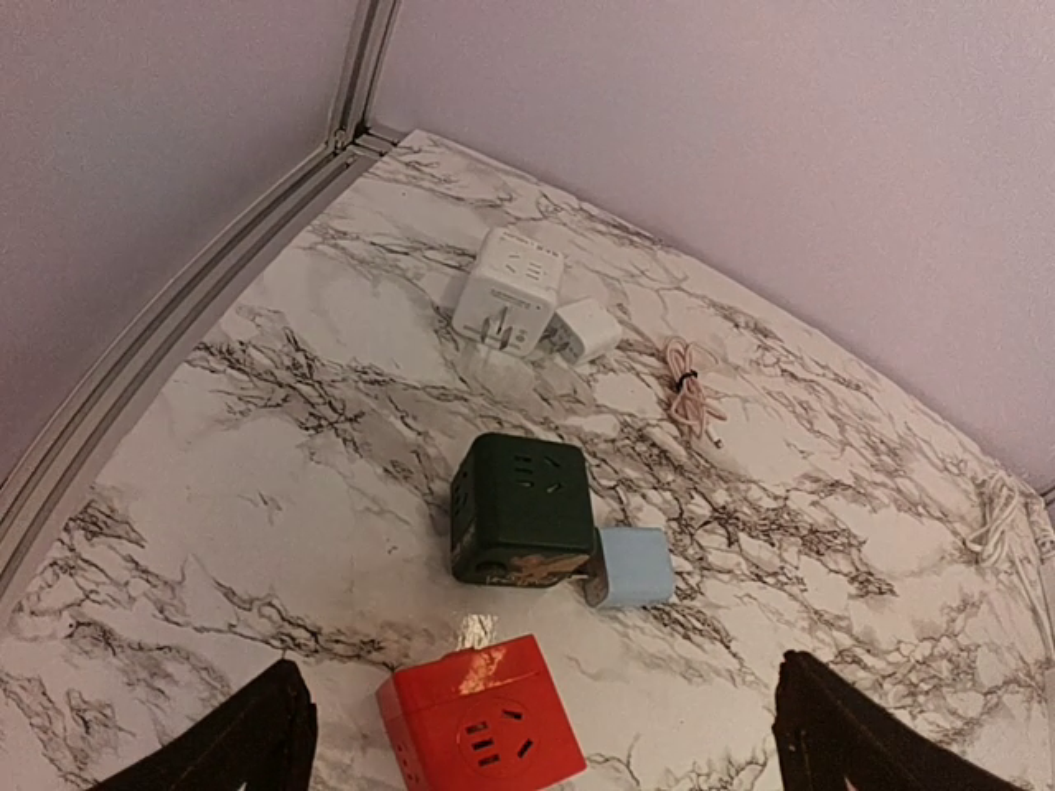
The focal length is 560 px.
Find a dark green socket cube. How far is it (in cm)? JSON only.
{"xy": [521, 518], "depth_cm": 23.8}
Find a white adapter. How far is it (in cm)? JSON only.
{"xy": [506, 304], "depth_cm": 33.8}
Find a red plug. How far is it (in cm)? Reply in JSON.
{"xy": [473, 717], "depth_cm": 17.6}
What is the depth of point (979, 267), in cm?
49.3
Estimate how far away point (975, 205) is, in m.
0.45
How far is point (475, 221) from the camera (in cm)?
45.2
